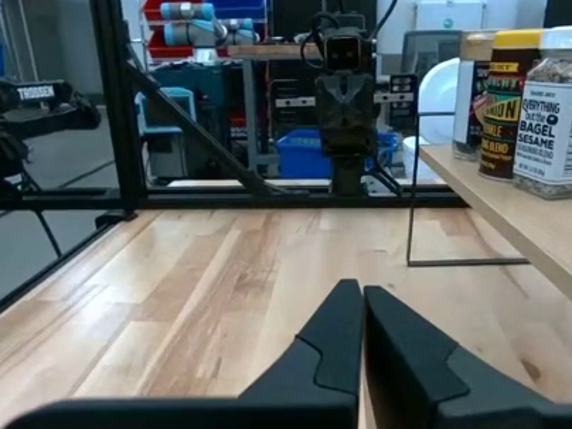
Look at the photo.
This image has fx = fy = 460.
greater camera distance (the spot at pixel (565, 108), the spot at pixel (172, 24))	The spot at pixel (172, 24).
the spot at pixel (224, 391) camera range	35.3 centimeters.
spatial distance the spot at pixel (112, 367) to the spot at pixel (224, 391)	10.5 centimeters.
closer one (the spot at pixel (155, 136), the spot at pixel (105, 31))	The spot at pixel (105, 31).
distance between the spot at pixel (443, 232) and the spot at pixel (565, 108)	37.3 centimeters.
